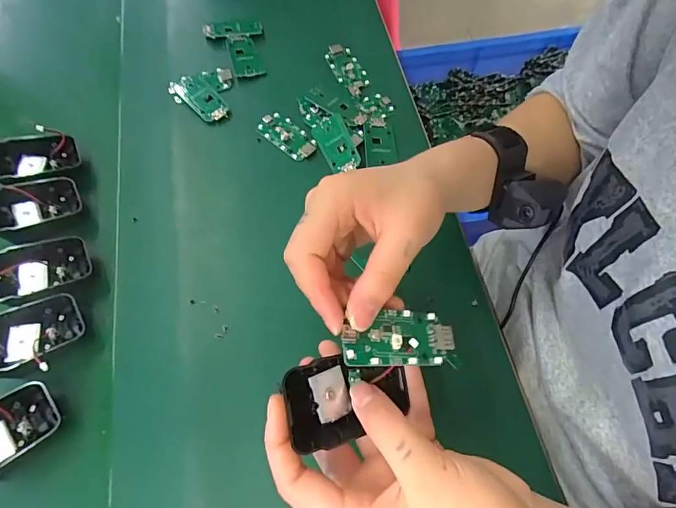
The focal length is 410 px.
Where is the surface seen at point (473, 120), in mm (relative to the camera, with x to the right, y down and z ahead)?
(276, -271, 839)

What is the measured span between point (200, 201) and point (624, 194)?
32.3cm

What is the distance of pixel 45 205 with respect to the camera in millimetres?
358

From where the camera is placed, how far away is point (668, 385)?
21.1 cm

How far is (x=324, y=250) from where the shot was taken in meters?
0.210

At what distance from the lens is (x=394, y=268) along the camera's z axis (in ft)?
0.707

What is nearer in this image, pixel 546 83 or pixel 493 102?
pixel 546 83

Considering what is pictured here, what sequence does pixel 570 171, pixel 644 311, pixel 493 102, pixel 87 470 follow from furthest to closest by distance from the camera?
pixel 493 102 > pixel 570 171 > pixel 87 470 > pixel 644 311

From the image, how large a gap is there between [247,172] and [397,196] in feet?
0.676

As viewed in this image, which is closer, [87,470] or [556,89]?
[87,470]

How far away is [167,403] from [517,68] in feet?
2.994

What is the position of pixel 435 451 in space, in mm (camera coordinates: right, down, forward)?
(46, 92, 193)

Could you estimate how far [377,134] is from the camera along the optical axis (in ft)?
1.328

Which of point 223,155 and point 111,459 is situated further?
point 223,155

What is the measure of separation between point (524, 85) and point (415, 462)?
879mm

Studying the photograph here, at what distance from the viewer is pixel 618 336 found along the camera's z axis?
0.255m

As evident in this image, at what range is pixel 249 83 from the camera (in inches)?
17.14

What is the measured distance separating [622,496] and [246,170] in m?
0.392

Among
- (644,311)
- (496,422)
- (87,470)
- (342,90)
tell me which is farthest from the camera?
(342,90)

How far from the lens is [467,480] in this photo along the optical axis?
18.6cm

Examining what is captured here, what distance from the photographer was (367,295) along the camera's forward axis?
8.32 inches

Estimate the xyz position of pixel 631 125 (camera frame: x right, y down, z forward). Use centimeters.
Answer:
(16.2, -7.1, 22.8)

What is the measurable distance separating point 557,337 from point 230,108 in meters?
0.365
